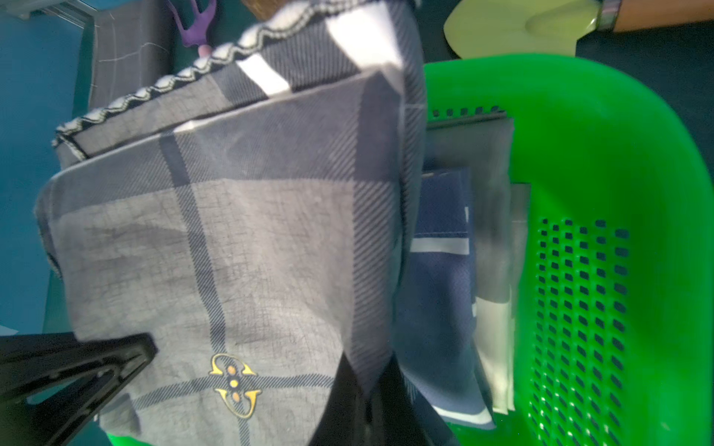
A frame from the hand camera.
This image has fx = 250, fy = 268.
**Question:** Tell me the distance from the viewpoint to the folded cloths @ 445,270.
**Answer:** It's roughly 0.131 m from the lens.

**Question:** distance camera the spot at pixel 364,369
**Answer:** 0.070 m from the camera.

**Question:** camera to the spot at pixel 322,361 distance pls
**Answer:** About 0.121 m from the camera.

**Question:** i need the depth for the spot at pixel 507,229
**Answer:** Approximately 0.135 m.

